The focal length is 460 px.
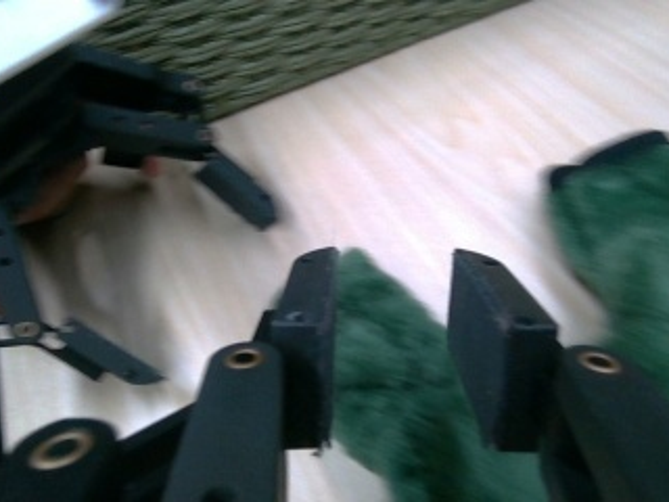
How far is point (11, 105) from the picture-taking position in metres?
0.155

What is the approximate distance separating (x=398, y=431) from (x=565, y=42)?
0.257m

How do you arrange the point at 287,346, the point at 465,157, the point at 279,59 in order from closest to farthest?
the point at 287,346
the point at 465,157
the point at 279,59

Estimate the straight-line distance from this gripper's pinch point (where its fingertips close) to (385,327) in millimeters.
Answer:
58

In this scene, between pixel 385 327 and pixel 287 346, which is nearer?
pixel 287 346

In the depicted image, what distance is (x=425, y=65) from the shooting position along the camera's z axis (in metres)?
0.277

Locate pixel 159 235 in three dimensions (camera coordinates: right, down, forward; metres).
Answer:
(-0.087, -0.008, 0.231)

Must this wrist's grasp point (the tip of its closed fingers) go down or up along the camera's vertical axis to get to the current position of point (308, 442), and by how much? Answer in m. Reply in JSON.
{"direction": "down", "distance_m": 0.025}

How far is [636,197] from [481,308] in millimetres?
124

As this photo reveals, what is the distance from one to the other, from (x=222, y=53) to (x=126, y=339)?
0.154 metres

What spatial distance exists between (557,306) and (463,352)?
114mm

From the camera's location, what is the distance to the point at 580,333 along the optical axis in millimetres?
175

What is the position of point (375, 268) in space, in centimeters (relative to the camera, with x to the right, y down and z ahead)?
(1.7, 0.7, 18.4)

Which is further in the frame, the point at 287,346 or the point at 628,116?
the point at 628,116

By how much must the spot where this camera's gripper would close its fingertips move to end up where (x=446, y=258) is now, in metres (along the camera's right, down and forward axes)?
(0.038, -0.003, 0.089)

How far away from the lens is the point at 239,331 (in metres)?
0.196

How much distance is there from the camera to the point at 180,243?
0.743 ft

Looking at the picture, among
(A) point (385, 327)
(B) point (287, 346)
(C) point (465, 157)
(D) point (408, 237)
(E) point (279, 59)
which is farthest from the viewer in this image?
(E) point (279, 59)

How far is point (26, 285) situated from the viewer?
155 millimetres

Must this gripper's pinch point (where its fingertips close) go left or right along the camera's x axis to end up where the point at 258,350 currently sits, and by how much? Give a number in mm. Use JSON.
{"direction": "left", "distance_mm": 24}

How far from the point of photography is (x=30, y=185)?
16.9 cm

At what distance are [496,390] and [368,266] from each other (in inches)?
4.43

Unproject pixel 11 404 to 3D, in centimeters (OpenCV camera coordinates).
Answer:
(-13.3, 6.3, 19.0)

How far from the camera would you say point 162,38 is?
0.742 ft

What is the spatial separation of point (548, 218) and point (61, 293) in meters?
0.231

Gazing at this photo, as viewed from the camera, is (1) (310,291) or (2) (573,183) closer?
(1) (310,291)

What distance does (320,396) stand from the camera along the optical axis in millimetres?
73
